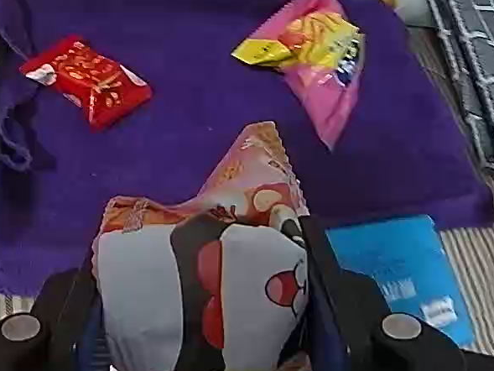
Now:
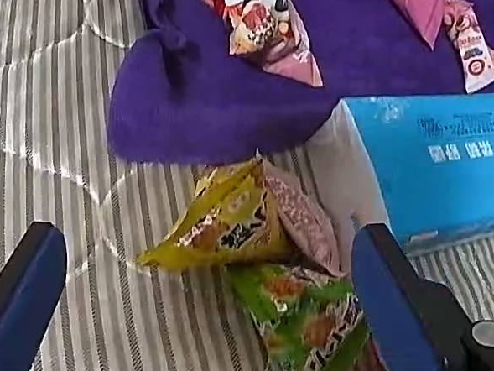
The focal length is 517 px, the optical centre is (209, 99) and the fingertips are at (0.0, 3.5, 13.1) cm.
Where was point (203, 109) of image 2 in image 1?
[43, 241]
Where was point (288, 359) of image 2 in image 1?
out of view
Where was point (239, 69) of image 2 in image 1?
[94, 188]
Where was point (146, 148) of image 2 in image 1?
out of view
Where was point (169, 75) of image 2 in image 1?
[11, 201]
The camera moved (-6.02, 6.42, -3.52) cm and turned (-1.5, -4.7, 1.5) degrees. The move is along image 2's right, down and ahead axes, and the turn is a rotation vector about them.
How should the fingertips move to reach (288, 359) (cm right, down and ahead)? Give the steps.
Same point in image 1: out of view, so can't triangulate
Depth by eye ≈ 22.1 cm
Right of the camera ≈ 3.8 cm
Down from the camera ≈ 12.3 cm
Offset = (right, down, depth) − fingertips = (3.8, 12.3, 22.1) − (0.0, 3.5, 13.1) = (3.8, 8.8, 9.0) cm
Between the fingers? no
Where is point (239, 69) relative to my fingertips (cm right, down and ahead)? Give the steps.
Same point in image 1: (94, 188)
Lens distortion: small
With the camera's turn undone = (94, 188) rotated by (1.5, 4.7, -1.5) degrees = (140, 175)
Disparity in y = 175 − 69 = 106 px
Pixels from centre = 175 − 99 = 76 px
Depth = (focal length × move down − pixels from centre × move ahead) ÷ disparity = (517 × 6.42 − 76 × (-3.52)) ÷ 106 = (3319.14 − (-267.52)) ÷ 106 = 3586.66 ÷ 106 = 33.8 cm
Right of the camera = (x − centre x) × depth ÷ focal length = (239 − 209) × 33.8 ÷ 517 = 2.0 cm
Down from the camera = (y − centre y) × depth ÷ focal length = (69 − 99) × 33.8 ÷ 517 = -2.0 cm
Offset = (right, down, depth) − fingertips = (2.0, -2.0, 33.8) − (0.0, 3.5, 13.1) = (2.0, -5.5, 20.7) cm
Between the fingers? no
